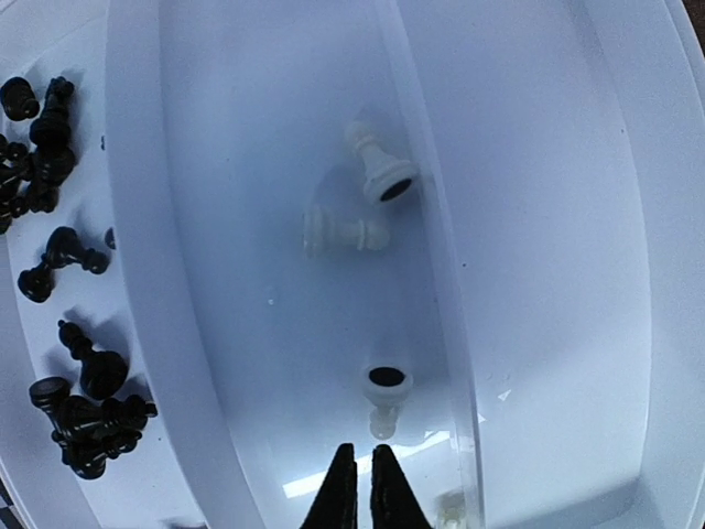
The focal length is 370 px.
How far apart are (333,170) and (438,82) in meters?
0.044

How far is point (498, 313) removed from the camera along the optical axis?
0.110 meters

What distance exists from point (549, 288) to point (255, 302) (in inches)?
3.68

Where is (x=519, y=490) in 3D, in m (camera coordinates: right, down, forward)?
(0.061, 0.087, 0.114)

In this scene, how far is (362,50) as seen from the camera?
106mm

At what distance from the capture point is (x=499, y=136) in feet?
0.349

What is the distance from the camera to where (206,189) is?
11.2cm

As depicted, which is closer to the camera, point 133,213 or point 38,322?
point 133,213

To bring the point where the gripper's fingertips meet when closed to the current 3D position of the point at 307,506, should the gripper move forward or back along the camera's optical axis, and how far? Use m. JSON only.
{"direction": "back", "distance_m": 0.029}

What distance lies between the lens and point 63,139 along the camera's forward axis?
0.107 meters

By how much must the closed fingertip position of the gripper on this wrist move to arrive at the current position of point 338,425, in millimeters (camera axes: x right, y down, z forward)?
(-8, 0, 23)

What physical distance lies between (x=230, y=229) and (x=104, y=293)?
0.059m

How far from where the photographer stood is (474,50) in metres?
0.104

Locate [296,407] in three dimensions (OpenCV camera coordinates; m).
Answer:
(-0.020, 0.048, 0.116)

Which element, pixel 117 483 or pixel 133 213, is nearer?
pixel 133 213

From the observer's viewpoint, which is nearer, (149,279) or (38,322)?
(149,279)

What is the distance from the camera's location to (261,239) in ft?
0.369

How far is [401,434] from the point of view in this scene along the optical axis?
11.5cm

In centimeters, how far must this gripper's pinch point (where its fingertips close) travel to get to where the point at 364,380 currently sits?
2.8

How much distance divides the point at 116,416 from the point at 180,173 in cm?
9.1

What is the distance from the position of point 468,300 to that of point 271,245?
6.2 centimetres

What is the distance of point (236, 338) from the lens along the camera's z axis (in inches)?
4.53

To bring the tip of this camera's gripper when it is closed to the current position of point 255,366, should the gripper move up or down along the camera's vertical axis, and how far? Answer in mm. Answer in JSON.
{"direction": "up", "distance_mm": 21}

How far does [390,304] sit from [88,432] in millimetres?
128

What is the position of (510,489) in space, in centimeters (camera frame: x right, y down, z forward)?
(5.7, 8.5, 11.4)
